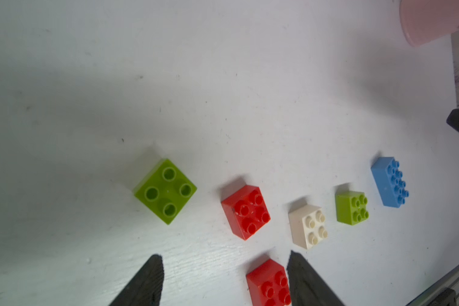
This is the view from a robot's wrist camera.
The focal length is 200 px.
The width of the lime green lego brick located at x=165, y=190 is 33 mm.
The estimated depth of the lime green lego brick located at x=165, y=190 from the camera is 142 mm.
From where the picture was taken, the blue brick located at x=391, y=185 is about 279 mm away.
